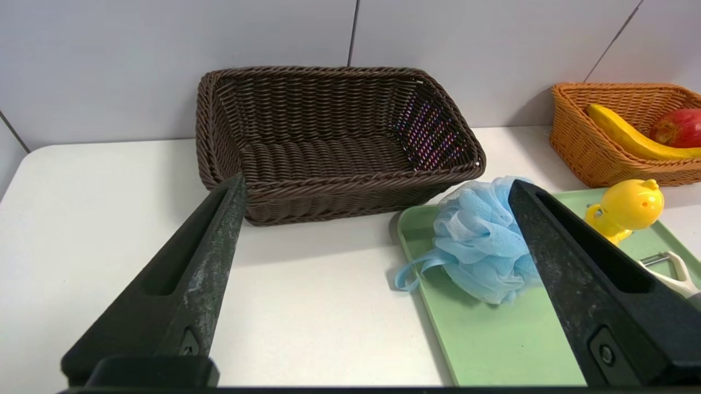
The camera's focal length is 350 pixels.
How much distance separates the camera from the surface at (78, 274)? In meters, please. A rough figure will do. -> 0.34 m
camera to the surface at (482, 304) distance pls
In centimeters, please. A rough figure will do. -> 37 cm
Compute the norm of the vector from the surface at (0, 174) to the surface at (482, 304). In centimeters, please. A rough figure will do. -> 55 cm
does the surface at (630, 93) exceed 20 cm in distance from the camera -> yes
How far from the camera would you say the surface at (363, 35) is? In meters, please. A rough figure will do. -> 0.43 m
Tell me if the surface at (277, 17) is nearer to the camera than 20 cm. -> no
